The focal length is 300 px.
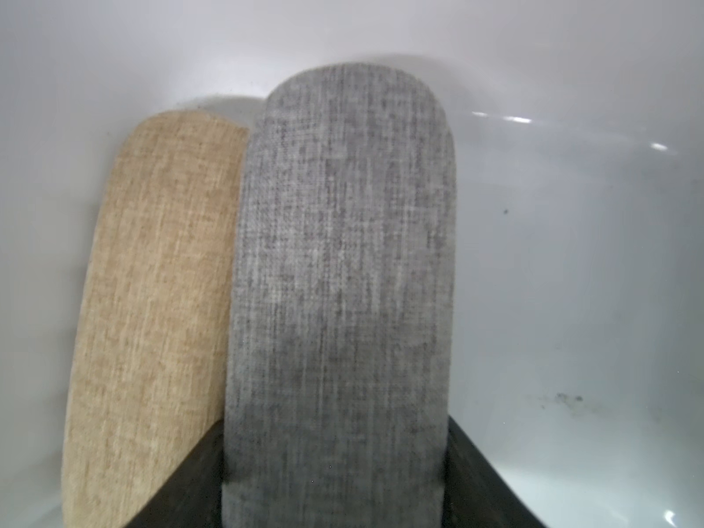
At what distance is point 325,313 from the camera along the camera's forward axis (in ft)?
0.229

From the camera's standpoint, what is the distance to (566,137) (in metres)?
0.110

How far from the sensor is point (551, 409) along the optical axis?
11.5 cm

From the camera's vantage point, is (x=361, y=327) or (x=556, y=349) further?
(x=556, y=349)

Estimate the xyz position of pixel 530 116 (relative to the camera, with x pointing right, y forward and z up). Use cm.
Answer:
(6.1, 10.8, 4.8)

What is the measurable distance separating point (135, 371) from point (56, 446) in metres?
0.046

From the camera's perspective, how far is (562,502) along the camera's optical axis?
11.4 centimetres

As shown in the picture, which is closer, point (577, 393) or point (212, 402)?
point (212, 402)

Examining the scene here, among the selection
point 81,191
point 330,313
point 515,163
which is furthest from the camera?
point 515,163

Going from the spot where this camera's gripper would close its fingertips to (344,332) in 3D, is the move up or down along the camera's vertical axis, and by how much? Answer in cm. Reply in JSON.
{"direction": "up", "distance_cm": 3.5}

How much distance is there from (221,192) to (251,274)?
3.4 centimetres

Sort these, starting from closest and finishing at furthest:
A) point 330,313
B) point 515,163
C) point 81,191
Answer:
point 330,313, point 81,191, point 515,163

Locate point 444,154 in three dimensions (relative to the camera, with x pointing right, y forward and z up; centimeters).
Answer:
(2.2, 7.5, 2.5)

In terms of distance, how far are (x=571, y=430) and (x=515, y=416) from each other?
0.019 meters

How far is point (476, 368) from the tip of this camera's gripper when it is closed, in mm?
59

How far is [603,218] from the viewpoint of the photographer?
11.2 centimetres

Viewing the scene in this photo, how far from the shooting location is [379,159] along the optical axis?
0.233 feet

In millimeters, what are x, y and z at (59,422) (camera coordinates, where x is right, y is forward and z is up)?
(-102, 95, -51)

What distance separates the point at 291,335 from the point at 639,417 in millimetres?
128

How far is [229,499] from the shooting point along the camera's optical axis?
0.070m

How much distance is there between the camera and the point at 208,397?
0.088 metres

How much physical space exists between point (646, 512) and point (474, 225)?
0.362 feet

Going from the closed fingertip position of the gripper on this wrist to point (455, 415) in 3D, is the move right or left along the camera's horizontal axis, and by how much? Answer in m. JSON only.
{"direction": "right", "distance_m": 0.046}

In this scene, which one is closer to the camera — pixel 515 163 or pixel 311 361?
pixel 311 361

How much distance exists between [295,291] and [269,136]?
0.120 feet

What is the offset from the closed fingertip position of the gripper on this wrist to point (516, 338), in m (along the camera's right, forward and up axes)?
(0.068, 0.020, 0.025)

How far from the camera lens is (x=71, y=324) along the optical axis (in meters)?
0.094
